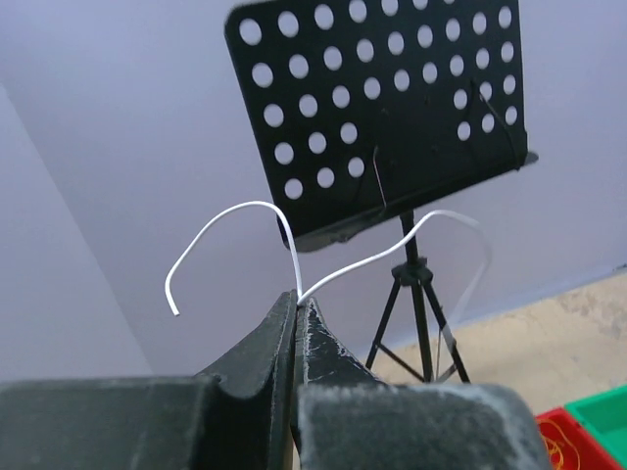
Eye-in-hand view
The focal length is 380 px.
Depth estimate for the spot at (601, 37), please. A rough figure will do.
About 751 mm
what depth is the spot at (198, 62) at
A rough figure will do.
About 636 mm
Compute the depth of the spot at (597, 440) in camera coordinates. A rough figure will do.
About 517 mm
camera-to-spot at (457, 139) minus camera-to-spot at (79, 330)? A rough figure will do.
About -95 mm
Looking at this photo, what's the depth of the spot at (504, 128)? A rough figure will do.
About 544 mm
